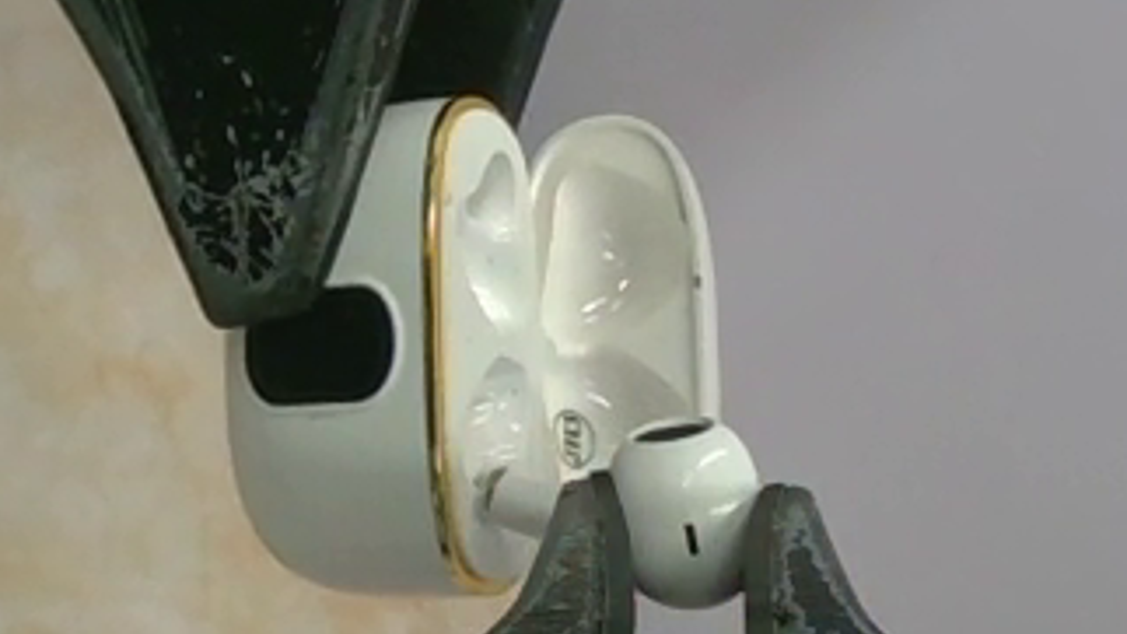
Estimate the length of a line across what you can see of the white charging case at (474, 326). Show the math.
True size ≈ 5.2 cm
Edges: (474, 99), (474, 593)
Apparent size = 593 - 99 = 494 px
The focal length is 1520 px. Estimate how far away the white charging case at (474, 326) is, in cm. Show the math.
Depth = focal length · true size / apparent size = 1520 · 5.2 / 494 = 16.0 cm
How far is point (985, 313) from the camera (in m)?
0.666
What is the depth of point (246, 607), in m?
0.555
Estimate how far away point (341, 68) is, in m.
0.151
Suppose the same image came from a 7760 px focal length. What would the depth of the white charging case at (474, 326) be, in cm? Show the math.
Depth = focal length · true size / apparent size = 7760 · 5.2 / 494 = 81.7 cm
